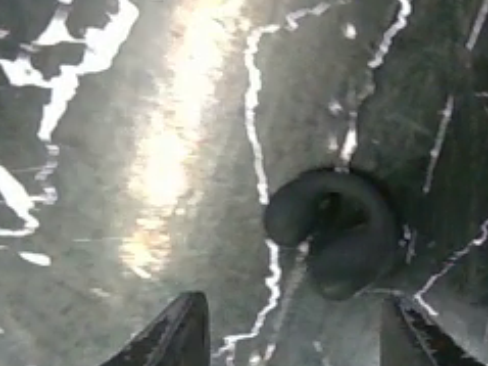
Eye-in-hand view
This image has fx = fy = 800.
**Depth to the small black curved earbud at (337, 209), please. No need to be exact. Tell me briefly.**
I'd say 17 centimetres.

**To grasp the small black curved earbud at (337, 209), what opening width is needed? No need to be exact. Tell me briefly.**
I'd estimate 3 centimetres.

